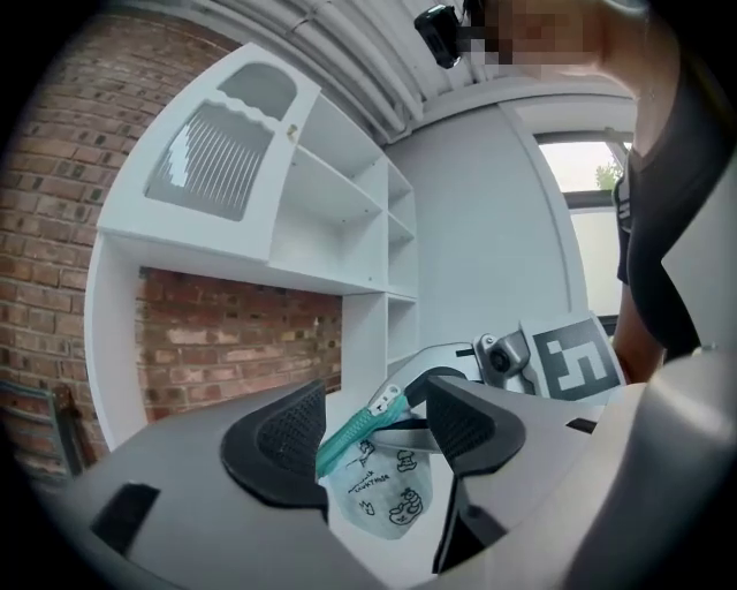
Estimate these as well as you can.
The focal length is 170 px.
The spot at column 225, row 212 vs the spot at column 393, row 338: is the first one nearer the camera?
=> Yes
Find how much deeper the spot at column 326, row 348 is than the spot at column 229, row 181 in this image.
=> 53.3 centimeters
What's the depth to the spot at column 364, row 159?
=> 69.7 centimeters
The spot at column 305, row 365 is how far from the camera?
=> 66.3 centimeters
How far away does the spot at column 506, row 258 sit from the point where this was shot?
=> 73.3 centimeters
